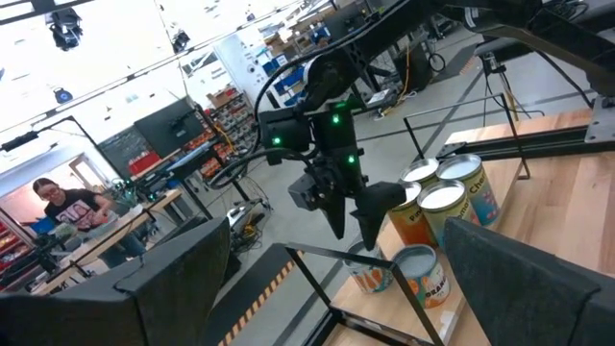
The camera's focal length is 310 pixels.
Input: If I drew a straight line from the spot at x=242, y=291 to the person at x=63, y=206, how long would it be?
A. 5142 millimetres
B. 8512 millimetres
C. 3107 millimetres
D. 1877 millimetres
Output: D.
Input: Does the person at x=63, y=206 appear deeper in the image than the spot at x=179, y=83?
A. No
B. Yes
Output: A.
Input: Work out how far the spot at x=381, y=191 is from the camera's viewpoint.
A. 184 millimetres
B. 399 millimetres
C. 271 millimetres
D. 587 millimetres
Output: B.
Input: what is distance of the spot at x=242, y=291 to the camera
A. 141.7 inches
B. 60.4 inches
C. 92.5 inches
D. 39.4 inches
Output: C.
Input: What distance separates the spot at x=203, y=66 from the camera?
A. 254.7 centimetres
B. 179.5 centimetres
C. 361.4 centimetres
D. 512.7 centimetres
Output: D.
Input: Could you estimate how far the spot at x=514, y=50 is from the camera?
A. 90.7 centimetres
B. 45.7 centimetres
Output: A.
